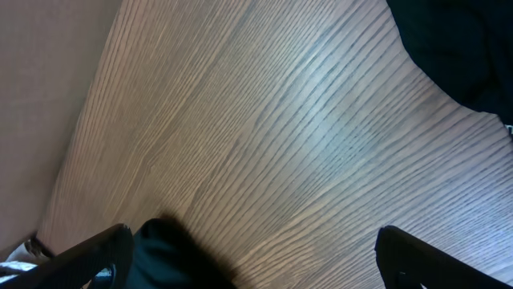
Q1. What about the dark fabric at [171, 265], within 60cm of the jaw tips?
A1. yep

